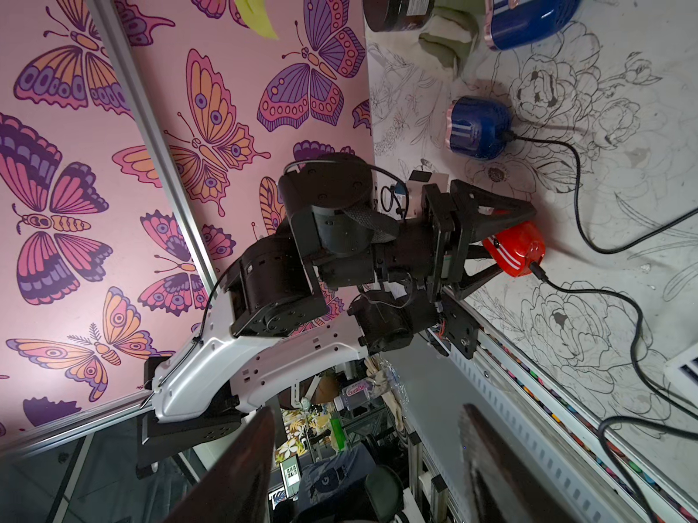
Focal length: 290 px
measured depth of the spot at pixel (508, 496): 63 millimetres
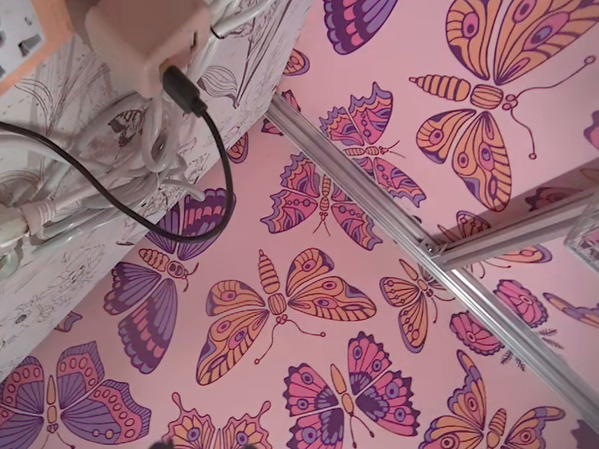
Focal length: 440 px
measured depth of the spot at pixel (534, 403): 858 millimetres
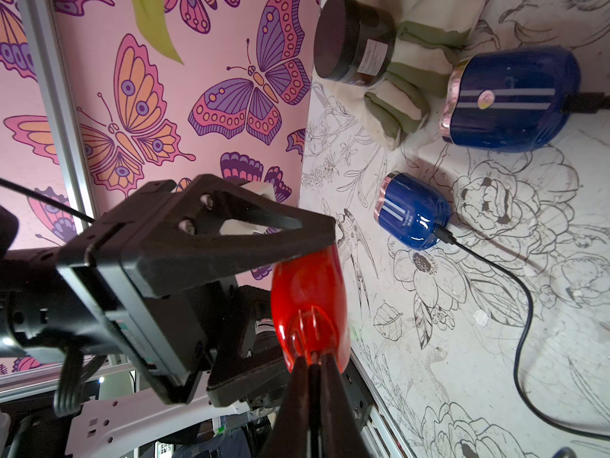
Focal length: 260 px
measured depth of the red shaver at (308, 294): 104 millimetres
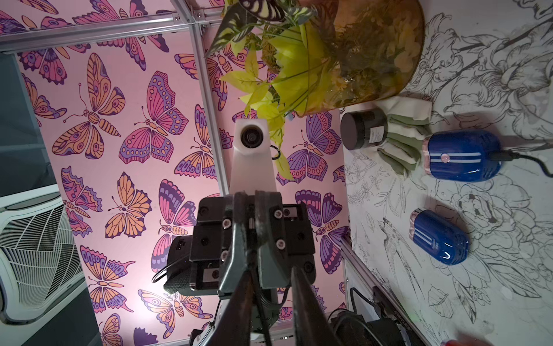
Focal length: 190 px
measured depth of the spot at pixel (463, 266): 261 millimetres
